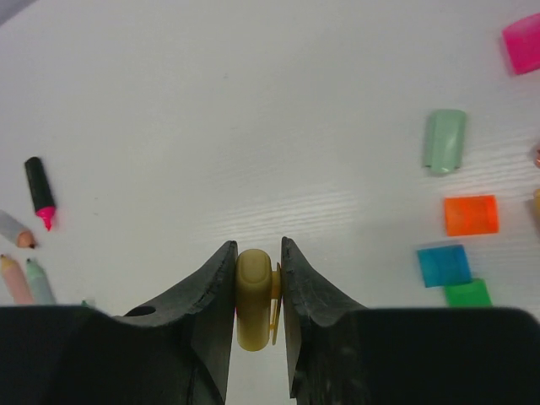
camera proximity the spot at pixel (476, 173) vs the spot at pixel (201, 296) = spot at pixel (201, 296)
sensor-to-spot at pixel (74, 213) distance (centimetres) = 40
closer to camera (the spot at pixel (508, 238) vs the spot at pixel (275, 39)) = spot at pixel (508, 238)
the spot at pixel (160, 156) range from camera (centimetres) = 35
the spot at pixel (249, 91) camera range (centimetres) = 31
